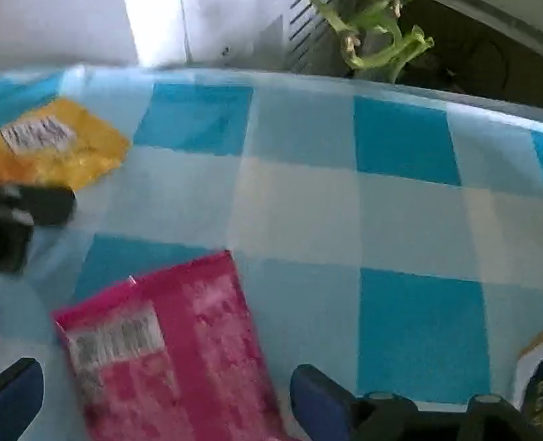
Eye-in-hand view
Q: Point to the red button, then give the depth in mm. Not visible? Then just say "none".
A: none
